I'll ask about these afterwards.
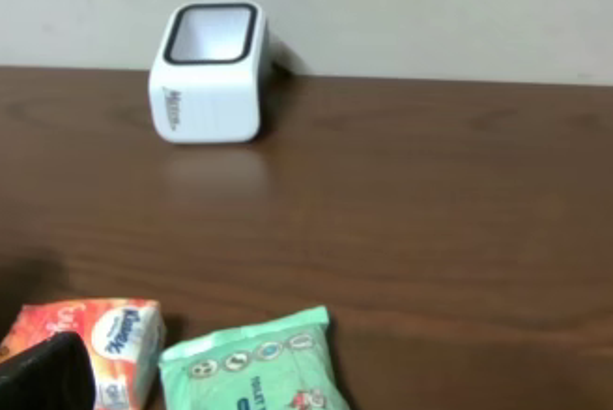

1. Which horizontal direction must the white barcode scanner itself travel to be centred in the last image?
Right.
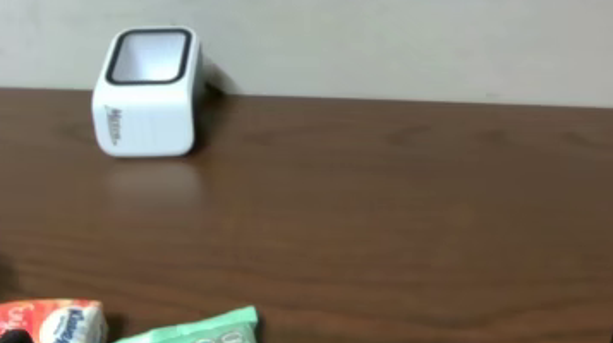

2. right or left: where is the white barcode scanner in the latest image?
Left.
